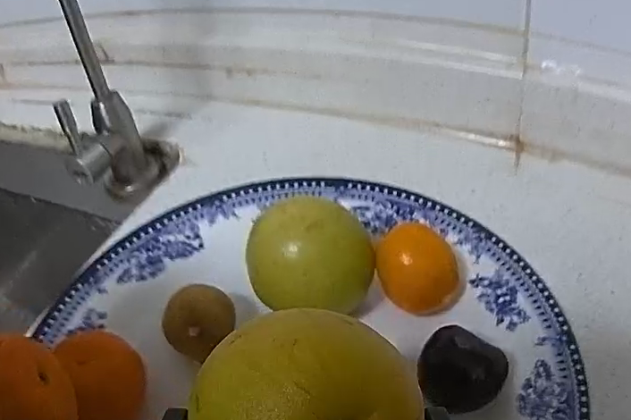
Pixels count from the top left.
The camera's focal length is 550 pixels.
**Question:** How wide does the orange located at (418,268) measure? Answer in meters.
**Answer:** 0.030 meters

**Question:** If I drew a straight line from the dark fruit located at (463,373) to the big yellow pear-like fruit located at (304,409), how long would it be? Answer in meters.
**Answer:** 0.091 meters

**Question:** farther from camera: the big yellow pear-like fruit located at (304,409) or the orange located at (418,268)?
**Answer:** The orange

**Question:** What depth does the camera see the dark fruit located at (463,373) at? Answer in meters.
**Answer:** 0.171 meters

